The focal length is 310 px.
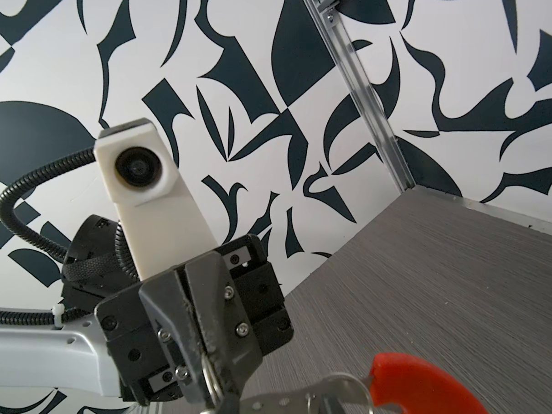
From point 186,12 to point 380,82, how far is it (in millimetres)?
370

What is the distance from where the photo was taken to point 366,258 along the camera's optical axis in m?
0.589

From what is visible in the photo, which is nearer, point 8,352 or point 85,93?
point 8,352

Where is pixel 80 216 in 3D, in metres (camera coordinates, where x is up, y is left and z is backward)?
(-0.019, 0.364, -0.581)

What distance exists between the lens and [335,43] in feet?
1.992

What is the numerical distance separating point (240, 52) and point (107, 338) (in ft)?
1.795

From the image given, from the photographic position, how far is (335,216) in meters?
0.716

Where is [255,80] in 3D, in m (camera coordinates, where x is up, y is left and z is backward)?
(0.224, 0.039, -0.608)

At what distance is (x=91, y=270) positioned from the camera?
0.717ft

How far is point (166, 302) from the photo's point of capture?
0.138 meters

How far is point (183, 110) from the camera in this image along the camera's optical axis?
0.588 m

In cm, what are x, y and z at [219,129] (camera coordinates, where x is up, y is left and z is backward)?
(13.7, 11.0, -61.0)

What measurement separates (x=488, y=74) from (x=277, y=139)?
0.365m

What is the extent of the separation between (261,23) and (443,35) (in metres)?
0.317

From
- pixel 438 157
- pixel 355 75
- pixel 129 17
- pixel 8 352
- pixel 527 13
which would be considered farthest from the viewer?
pixel 355 75

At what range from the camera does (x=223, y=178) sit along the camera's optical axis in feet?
2.077

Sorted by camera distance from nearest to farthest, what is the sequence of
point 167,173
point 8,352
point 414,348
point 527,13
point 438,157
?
point 167,173 < point 8,352 < point 527,13 < point 414,348 < point 438,157

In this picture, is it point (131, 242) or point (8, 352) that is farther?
point (8, 352)

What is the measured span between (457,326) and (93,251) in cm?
41.9

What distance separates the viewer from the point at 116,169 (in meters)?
0.147

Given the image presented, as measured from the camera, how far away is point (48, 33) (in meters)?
0.516

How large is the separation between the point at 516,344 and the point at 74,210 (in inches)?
27.68

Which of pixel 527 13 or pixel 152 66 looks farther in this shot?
pixel 152 66
